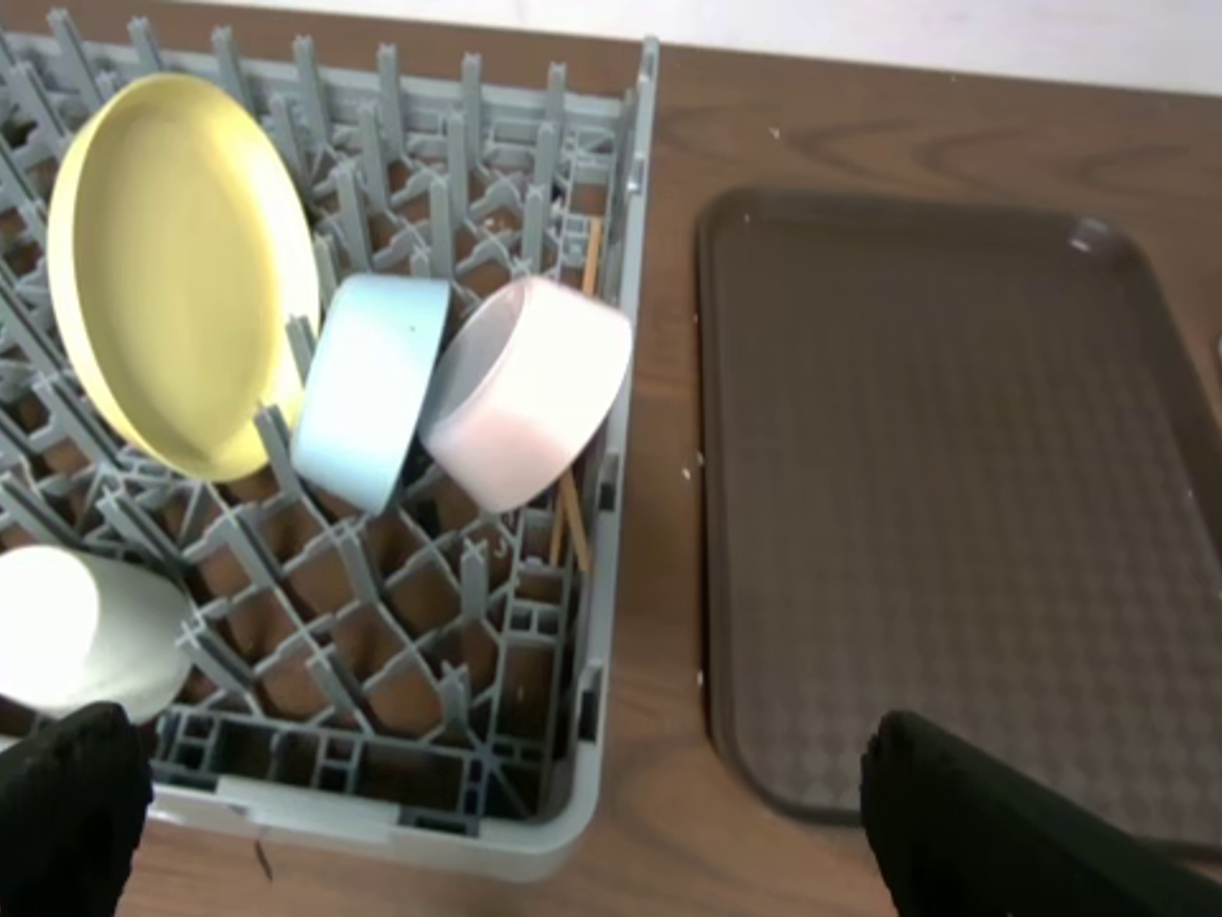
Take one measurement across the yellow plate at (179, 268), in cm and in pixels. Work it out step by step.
Physical size ≈ 17.9 cm
Edges: (149, 74), (217, 483)
Size in pixels = sqrt((217 - 149)^2 + (483 - 74)^2) = 415 px
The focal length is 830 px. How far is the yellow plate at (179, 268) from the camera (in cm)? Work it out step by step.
Depth = focal length * physical size / size in pixels = 830 * 17.9 / 415 = 35.8 cm
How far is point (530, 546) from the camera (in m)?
0.44
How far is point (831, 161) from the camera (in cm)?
59.9
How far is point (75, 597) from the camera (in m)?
0.32
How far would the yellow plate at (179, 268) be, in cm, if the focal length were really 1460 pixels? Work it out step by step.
Depth = focal length * physical size / size in pixels = 1460 * 17.9 / 415 = 63.0 cm
